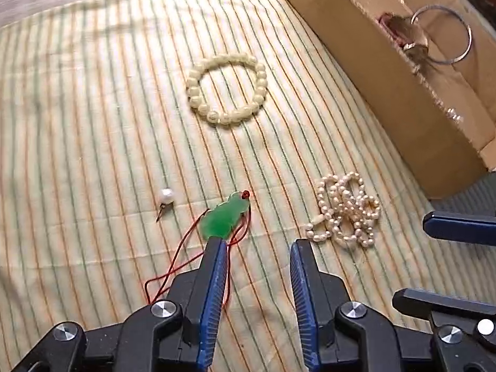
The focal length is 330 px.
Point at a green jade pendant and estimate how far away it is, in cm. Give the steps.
Pixel: (218, 223)
Edge pixels: (202, 236), (249, 201)
Apparent size = √((249 - 202)² + (236 - 201)²) = 59 px
Real size ≈ 3.3 cm
Depth = focal length · real size / apparent size = 330 · 3.3 / 59 = 18.5 cm
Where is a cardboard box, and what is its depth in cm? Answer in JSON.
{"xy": [492, 121], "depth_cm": 28.0}
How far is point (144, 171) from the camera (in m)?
0.180
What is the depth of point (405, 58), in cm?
18.2
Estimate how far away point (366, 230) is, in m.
0.199
